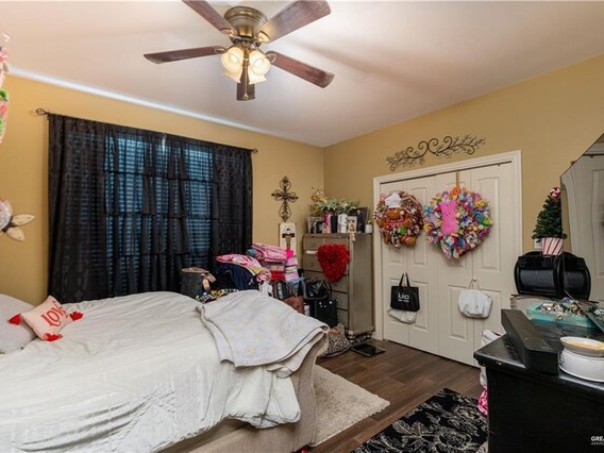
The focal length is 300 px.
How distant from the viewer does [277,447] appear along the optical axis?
1615 mm

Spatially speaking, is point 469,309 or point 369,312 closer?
point 469,309

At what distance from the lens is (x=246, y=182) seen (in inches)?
138

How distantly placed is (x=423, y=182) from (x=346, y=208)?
3.26 ft

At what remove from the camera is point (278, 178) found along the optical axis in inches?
153

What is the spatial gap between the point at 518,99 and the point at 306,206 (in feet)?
8.47

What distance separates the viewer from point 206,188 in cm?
323

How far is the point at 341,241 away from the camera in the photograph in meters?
3.50

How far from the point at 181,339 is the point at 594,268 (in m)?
1.97

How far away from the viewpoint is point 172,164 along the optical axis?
3.02 metres

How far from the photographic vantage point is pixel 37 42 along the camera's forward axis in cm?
199

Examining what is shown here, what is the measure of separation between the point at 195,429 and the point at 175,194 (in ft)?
7.26

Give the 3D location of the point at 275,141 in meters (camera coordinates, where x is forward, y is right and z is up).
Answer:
(3.88, -0.33, 1.11)

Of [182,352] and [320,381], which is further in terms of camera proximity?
[320,381]

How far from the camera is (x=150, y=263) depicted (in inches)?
113

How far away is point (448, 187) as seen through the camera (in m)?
2.96

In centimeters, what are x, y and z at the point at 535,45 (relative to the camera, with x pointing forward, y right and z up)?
(195, 159, 123)

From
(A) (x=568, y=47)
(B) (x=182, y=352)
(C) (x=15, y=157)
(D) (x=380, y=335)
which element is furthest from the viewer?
(D) (x=380, y=335)

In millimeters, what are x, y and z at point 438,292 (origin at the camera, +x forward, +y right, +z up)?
(3048, 1437, -698)

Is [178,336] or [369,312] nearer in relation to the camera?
[178,336]

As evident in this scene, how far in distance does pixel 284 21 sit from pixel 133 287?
2.50m

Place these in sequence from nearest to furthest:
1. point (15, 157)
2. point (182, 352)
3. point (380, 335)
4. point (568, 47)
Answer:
point (182, 352), point (568, 47), point (15, 157), point (380, 335)

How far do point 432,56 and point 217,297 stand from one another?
255 centimetres
